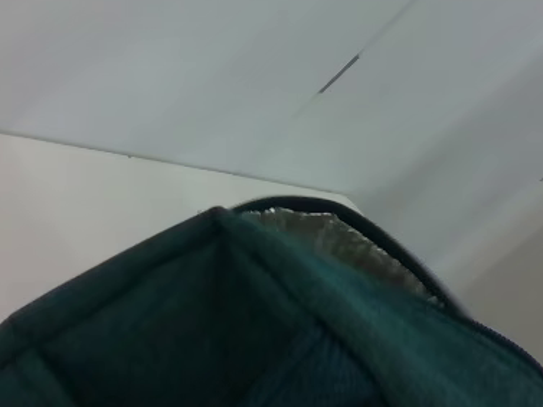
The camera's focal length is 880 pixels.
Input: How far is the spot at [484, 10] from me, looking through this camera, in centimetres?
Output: 71.8 centimeters
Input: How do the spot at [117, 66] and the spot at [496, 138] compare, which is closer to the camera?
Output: the spot at [117, 66]
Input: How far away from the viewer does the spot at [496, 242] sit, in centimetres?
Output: 145.9 centimeters
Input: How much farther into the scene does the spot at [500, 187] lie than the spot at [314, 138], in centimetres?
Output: 44.8 centimeters
